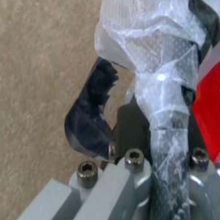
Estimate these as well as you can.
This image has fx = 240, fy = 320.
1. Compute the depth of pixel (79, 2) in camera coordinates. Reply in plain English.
Roughly 42.3 cm.
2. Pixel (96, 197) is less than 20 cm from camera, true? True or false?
true
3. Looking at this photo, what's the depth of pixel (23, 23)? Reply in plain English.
Looks like 39.8 cm.
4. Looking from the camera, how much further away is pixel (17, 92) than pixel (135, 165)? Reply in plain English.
27.6 cm behind.
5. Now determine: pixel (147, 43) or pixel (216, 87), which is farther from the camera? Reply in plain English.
Pixel (216, 87), by depth.
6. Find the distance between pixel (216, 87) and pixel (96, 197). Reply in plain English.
Close to 14.6 cm.
